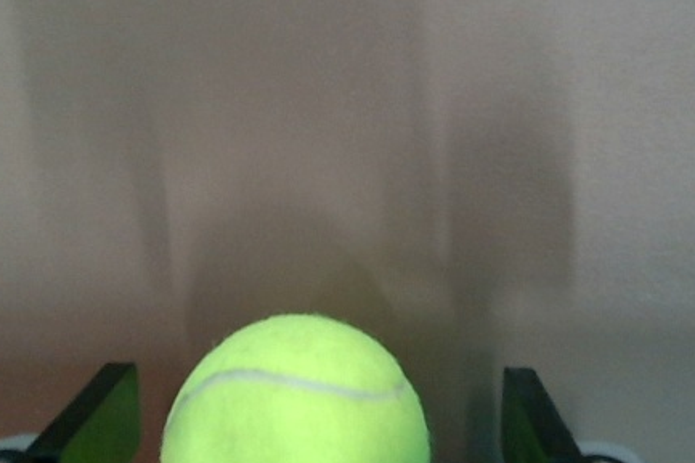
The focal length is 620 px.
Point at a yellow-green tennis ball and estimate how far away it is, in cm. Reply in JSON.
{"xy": [296, 438], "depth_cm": 12.9}
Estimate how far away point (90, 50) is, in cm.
17.8
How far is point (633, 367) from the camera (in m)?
0.163
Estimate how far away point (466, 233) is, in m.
0.166
